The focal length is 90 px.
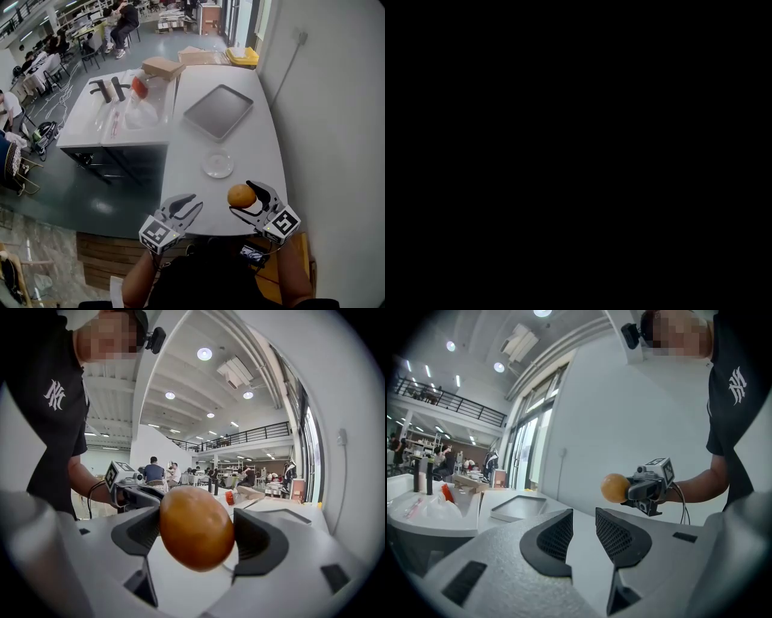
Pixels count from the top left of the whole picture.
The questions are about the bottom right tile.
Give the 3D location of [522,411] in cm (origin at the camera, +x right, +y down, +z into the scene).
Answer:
(-272.8, -238.5, 341.2)

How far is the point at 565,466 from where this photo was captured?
955 millimetres

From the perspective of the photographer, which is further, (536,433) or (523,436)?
(523,436)

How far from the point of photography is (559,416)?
1.18 meters

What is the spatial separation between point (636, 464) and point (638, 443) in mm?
158

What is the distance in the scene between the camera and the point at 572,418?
102.6 centimetres

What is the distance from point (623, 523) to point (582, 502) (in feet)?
2.52

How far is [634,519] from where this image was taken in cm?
7.2

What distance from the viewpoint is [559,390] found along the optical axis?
1318 millimetres

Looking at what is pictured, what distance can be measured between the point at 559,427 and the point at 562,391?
767 mm

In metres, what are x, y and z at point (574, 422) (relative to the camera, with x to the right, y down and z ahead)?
(-0.081, -0.481, 0.993)

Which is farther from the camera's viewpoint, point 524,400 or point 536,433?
point 524,400

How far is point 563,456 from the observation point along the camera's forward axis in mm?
1004

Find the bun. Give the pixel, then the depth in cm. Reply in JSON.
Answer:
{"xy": [614, 488], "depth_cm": 17.3}

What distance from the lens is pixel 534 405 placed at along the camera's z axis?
284.9 centimetres

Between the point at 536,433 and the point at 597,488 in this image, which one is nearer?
the point at 597,488

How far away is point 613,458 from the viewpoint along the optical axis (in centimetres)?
69.3

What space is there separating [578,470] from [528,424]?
103.41 inches
